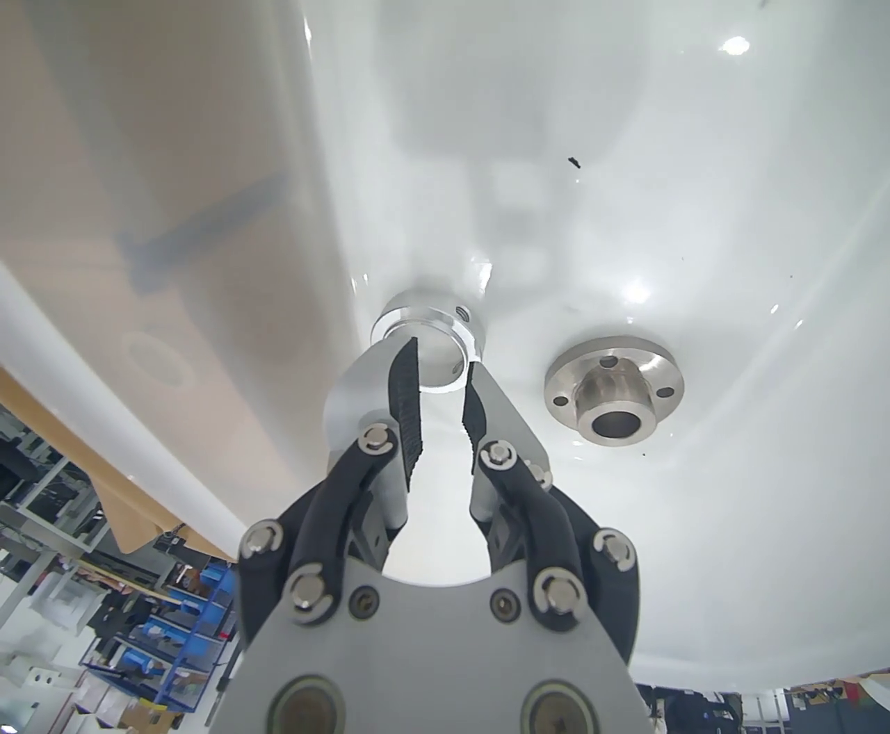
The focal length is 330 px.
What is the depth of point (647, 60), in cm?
7.8
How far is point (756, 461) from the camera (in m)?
0.164
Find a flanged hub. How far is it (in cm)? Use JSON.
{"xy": [614, 400], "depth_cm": 12.7}
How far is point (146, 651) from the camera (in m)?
3.407
